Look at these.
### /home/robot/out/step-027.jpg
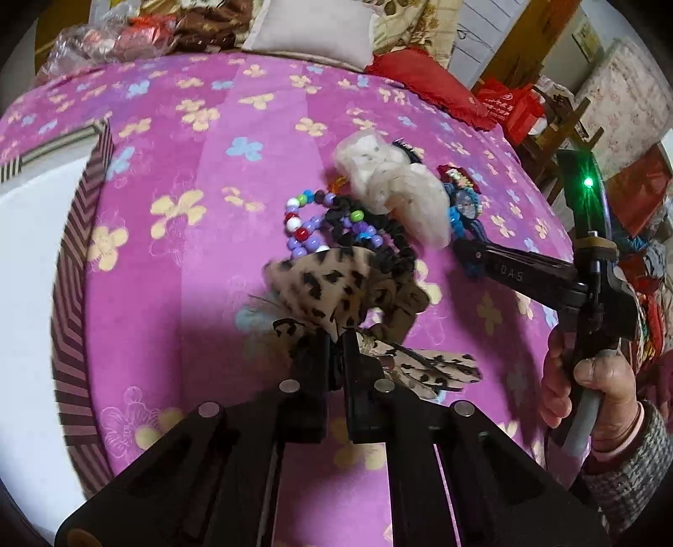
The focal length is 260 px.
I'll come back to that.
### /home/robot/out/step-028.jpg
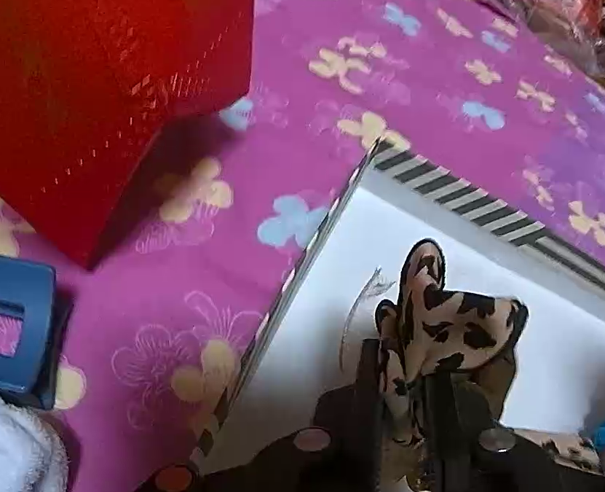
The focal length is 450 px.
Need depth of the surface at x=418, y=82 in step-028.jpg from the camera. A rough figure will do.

It's about 325 mm away.

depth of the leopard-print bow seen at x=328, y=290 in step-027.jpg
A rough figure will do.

About 114 mm from the camera.

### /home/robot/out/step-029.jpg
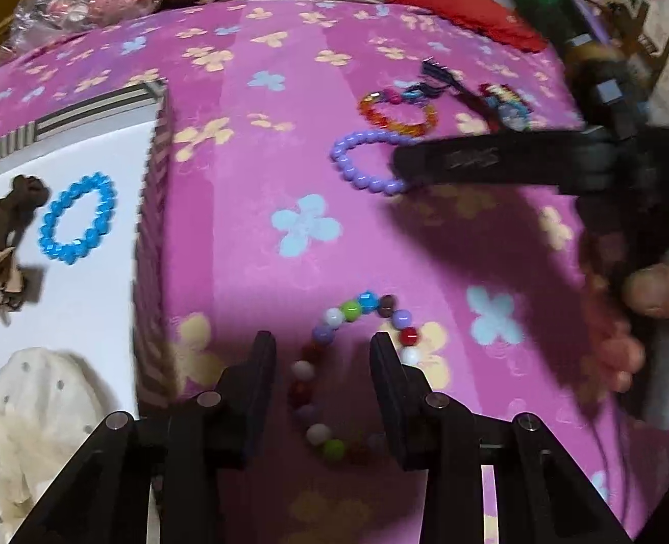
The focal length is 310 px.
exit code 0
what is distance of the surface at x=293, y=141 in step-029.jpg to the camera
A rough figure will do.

The camera is 202 mm from the surface at x=293, y=141 in step-029.jpg.

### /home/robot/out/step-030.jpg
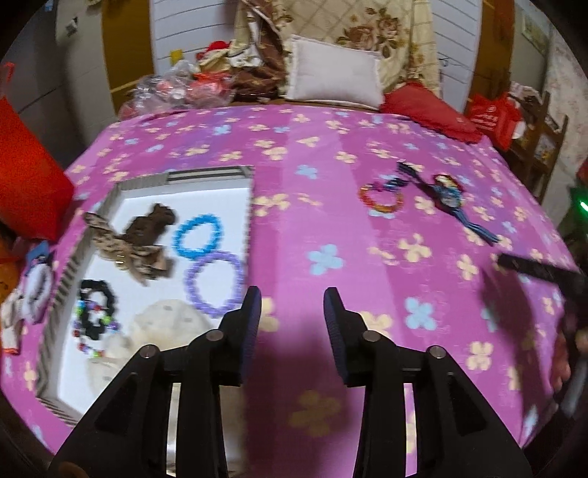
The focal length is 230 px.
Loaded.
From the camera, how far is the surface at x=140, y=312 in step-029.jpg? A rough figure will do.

I'd say 100 mm.

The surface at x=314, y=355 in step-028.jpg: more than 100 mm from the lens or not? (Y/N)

Y

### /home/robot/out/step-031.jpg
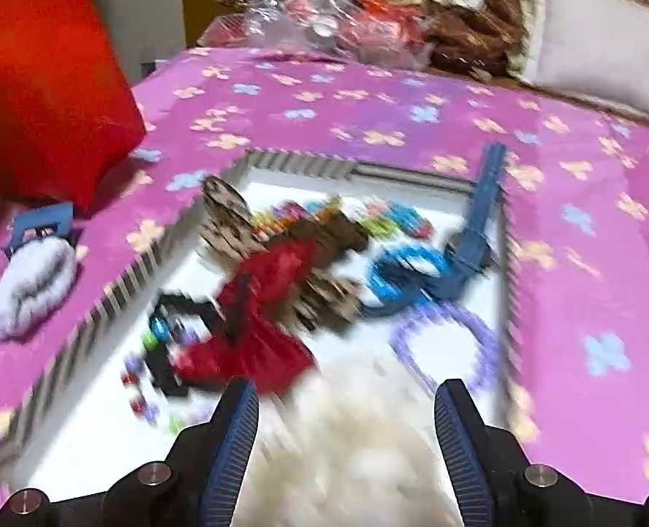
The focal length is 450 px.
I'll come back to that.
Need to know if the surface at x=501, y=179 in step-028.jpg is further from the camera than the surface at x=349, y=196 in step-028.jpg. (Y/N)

Y

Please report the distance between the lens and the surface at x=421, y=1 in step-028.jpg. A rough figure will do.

The depth is 411 mm.

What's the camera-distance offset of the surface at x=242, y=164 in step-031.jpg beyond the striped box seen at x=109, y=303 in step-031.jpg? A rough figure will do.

138 mm.

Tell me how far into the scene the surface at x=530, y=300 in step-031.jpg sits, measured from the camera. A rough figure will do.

The surface at x=530, y=300 in step-031.jpg sits about 289 mm away.

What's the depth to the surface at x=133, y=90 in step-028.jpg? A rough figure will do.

Somewhere near 126 mm.

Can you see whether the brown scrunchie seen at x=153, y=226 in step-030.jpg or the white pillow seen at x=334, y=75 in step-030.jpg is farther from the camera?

Looks like the white pillow.

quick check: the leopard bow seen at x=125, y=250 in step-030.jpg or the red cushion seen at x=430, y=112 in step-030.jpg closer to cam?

Looks like the leopard bow.

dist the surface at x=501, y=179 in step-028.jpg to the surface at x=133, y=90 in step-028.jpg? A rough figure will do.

roughly 248 mm

